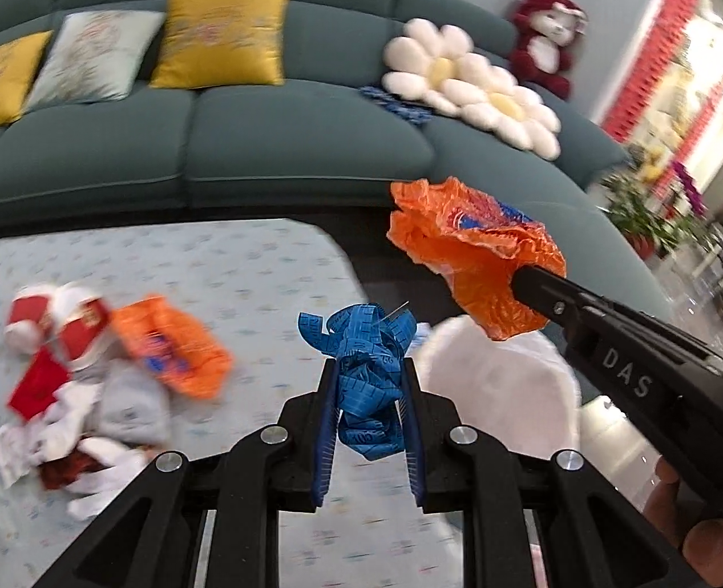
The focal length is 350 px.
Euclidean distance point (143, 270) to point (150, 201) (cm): 47.6
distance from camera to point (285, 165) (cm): 82.1
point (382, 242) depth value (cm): 124.4
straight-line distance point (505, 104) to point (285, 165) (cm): 97.1
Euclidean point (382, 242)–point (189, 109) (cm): 78.3
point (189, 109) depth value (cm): 80.7
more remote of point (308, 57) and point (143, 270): point (308, 57)
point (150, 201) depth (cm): 76.0
